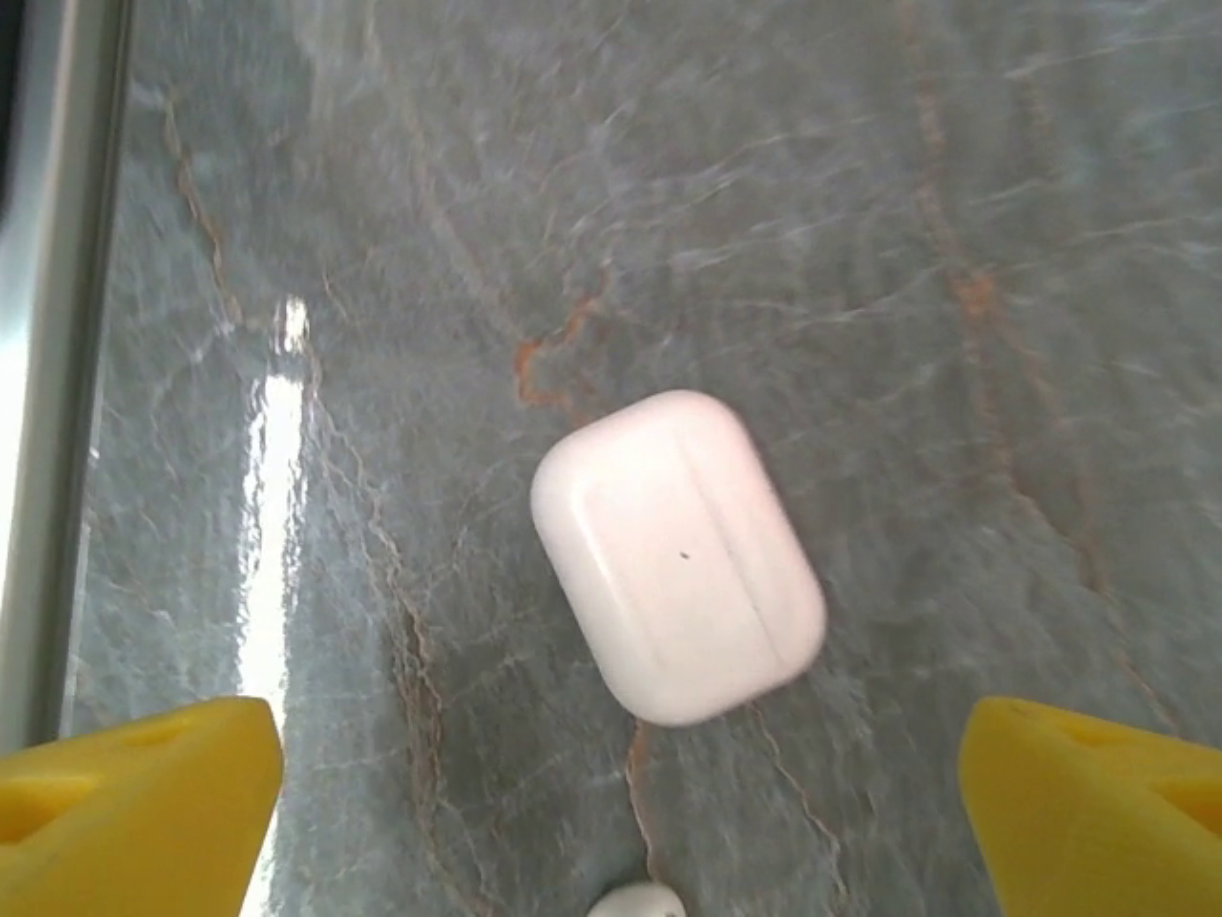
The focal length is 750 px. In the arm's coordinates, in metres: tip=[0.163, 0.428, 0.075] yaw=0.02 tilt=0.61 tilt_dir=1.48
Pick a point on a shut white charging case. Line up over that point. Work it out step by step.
Shut white charging case: pixel (678, 554)
Spot straight below the gripper: (601, 680)
Error right in the image ≈ 0.014 m
Error up in the image ≈ 0.024 m
Image right, in the arm's axes = (cos(yaw), sin(yaw)) = (cos(0.02), sin(0.02)) = (1.000, 0.020)
Image up, in the arm's axes = (-sin(yaw), cos(yaw)) = (-0.020, 1.000)
Move = error right * image right + error up * image up = 0.014 * (1.000, 0.020) + 0.024 * (-0.020, 1.000) = (0.014, 0.024) m
Goal = tip + move = (0.163, 0.428) + (0.014, 0.024) = (0.177, 0.452) m
Length of the move = sqrt(0.014^2 + 0.024^2) = 0.028 m
Already lined up (within 0.02 m)? 0.028 >= 0.02, so no
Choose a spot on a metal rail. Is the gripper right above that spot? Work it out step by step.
Metal rail: pixel (58, 287)
Spot straight below the gripper: (601, 680)
Error right in the image ≈ -0.111 m
Error up in the image ≈ 0.078 m
Image right, in the arm's axes = (cos(yaw), sin(yaw)) = (cos(0.02), sin(0.02)) = (1.000, 0.020)
Image up, in the arm's axes = (-sin(yaw), cos(yaw)) = (-0.020, 1.000)
Move = error right * image right + error up * image up = -0.111 * (1.000, 0.020) + 0.078 * (-0.020, 1.000) = (-0.113, 0.076) m
Goal = tip + move = (0.163, 0.428) + (-0.113, 0.076) = (0.050, 0.504) m
Length of the move = sqrt((-0.113)^2 + 0.076^2) = 0.136 m
Lined up (within 0.02 m)? 0.136 >= 0.02, so no
